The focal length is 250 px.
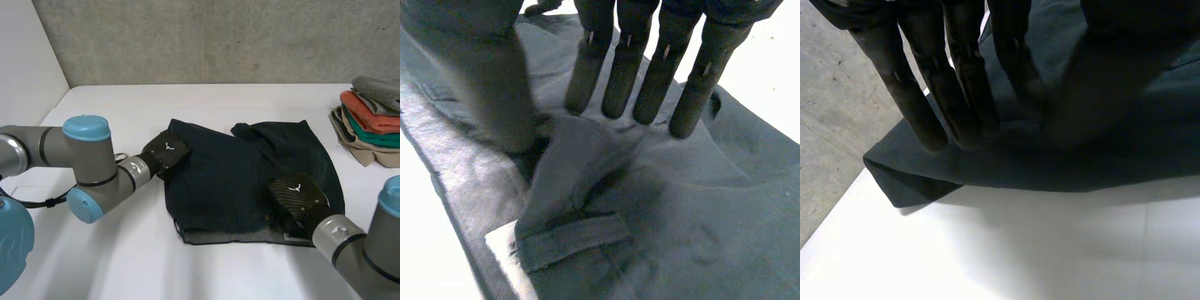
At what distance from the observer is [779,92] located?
0.58 m

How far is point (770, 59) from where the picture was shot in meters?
0.57

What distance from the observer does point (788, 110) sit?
574 millimetres

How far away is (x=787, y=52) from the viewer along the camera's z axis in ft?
1.81

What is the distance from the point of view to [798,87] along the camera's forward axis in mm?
554

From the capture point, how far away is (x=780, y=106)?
58.1cm

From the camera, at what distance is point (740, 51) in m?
0.61

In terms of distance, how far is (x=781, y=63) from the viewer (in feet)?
1.85

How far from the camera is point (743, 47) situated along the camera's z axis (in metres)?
0.60
